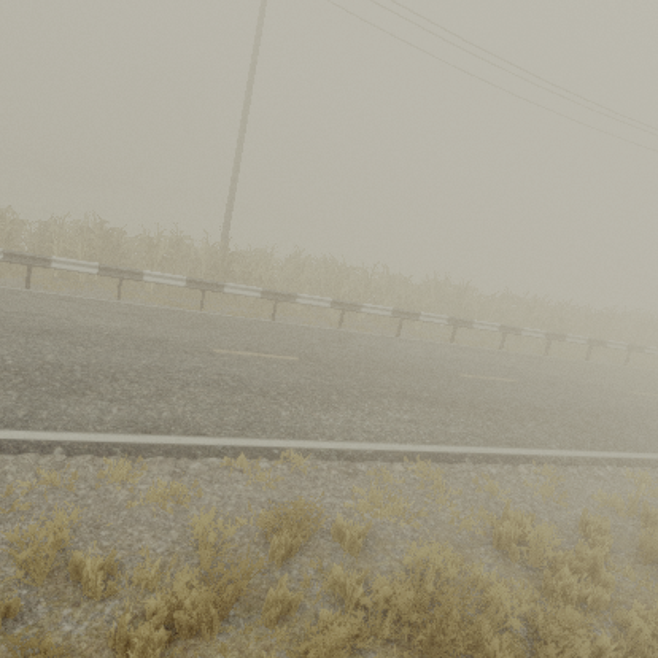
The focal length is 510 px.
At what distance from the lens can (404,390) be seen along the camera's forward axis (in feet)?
34.5

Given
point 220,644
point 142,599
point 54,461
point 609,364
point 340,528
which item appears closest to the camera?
point 220,644

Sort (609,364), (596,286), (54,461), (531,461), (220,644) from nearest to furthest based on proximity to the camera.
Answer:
(220,644)
(54,461)
(531,461)
(609,364)
(596,286)

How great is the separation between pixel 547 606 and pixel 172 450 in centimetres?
484

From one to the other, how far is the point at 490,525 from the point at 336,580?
260 cm

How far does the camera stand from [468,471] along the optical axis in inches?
316

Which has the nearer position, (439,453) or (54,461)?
(54,461)

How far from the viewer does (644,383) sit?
1562cm

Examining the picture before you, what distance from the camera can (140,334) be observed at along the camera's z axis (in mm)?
10781

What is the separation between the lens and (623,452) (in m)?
9.68

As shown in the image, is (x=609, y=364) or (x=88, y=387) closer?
(x=88, y=387)

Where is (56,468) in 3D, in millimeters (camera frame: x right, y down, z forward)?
(-3110, 1604, 6297)

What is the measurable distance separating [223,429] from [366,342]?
22.8 feet

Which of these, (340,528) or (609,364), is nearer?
(340,528)

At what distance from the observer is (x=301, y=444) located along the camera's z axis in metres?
7.63

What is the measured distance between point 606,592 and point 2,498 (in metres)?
6.55

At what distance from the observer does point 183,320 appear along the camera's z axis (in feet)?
41.4

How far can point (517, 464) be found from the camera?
28.0ft

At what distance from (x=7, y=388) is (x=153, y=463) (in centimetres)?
254

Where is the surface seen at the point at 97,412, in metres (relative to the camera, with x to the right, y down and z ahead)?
(-3.13, 1.14, 7.41)

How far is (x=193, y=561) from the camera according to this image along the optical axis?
5.20 m
